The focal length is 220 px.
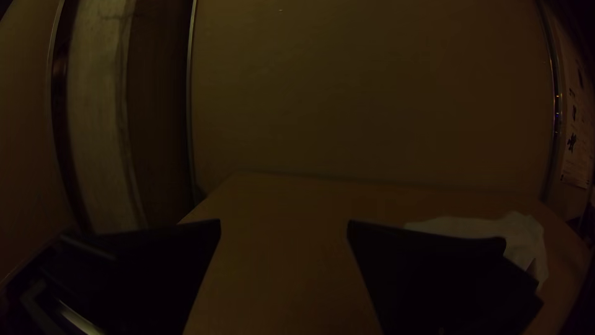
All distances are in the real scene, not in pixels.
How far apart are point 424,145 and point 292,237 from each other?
1.493ft

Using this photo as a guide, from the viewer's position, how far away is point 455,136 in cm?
46.8

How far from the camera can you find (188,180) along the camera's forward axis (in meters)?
0.685

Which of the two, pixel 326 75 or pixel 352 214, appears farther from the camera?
pixel 326 75

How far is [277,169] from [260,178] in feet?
0.289

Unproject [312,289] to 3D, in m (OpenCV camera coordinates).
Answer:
(0.032, 0.136, 0.216)

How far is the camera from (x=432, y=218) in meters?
0.348

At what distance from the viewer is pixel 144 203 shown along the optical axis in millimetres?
495

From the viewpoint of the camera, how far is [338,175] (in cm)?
57.6

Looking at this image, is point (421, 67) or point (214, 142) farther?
point (214, 142)

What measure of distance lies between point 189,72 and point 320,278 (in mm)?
618

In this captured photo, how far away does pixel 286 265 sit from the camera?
9.94 inches

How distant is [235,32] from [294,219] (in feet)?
1.682

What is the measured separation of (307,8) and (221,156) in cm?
49.7

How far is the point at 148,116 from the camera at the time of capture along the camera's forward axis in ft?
1.531

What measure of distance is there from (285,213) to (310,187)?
131 millimetres

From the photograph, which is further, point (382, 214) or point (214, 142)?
point (214, 142)

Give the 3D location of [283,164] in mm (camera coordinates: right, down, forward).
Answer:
(-1, -15, 601)

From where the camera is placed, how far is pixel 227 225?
0.332 meters

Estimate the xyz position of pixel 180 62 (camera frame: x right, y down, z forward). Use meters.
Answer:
(-0.312, -0.324, 0.530)

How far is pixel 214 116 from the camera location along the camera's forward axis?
595mm
